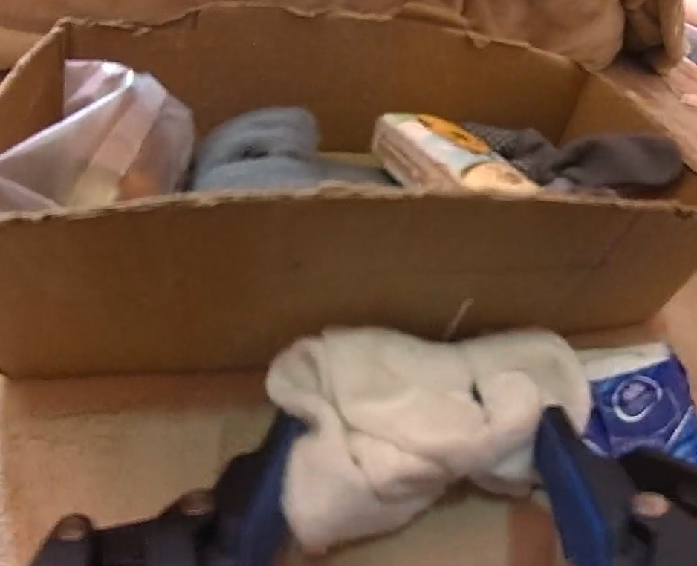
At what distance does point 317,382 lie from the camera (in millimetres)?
105

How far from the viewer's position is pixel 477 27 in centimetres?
34.2

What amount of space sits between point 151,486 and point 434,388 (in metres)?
0.079

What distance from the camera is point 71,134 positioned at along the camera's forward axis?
0.338ft

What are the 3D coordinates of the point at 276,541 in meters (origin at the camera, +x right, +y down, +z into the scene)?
(-0.017, 0.054, 0.086)

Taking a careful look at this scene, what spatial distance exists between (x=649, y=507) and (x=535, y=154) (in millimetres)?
163

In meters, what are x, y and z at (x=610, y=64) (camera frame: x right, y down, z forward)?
(0.334, -0.298, 0.483)

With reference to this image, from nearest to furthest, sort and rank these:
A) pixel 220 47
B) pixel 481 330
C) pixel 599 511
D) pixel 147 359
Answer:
pixel 599 511 < pixel 147 359 < pixel 481 330 < pixel 220 47

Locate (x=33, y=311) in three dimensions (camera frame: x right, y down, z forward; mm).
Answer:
(-75, 6, 89)

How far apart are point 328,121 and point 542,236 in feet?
0.412

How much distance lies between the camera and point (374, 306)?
114 mm

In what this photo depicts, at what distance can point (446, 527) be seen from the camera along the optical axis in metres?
0.110

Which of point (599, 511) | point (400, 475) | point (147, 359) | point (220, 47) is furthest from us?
point (220, 47)

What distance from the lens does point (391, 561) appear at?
10.3cm

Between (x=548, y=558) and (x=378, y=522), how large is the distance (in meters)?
0.056

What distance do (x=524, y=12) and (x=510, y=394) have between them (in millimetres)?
395

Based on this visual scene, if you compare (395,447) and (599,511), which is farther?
(395,447)

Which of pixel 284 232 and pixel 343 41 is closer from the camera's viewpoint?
pixel 284 232

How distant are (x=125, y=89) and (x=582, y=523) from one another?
0.512 feet

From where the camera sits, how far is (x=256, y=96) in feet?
0.595

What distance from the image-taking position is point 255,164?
5.17 inches

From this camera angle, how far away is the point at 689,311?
0.178m

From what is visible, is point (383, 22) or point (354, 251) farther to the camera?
point (383, 22)
